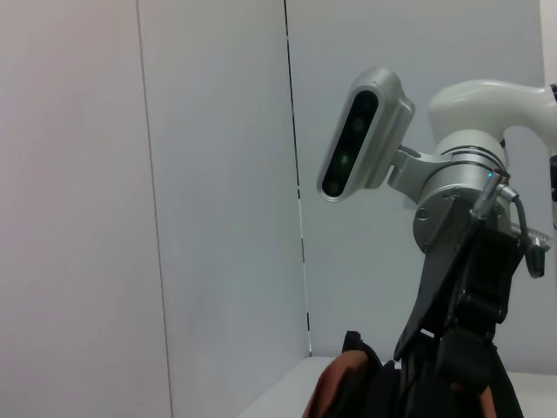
Check whether the distance from the camera to pixel (456,27) is below 0.6 metres. -> No.
How much extra depth does pixel (196,284) have over pixel (59,178) (metres)? Tell me briefly. -> It's 0.187 metres farther away.
Find out if pixel (78,77) is farther than 0.3 metres from the camera -> Yes.
Distance from camera to pixel (122,327): does it exceed 1 metre? -> No.
How far off is pixel (83,164) from whoever took this picture (metres)? Tell me briefly. -> 0.509 metres.
